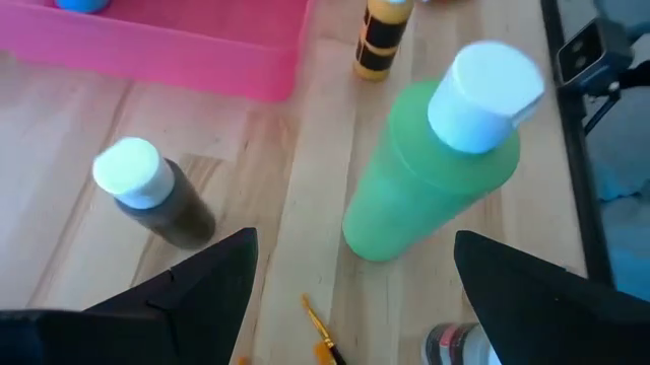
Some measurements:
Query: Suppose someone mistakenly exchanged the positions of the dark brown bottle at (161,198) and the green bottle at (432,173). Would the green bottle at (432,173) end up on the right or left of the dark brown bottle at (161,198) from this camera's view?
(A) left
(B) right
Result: A
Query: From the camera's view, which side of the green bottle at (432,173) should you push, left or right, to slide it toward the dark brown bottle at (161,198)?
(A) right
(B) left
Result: A
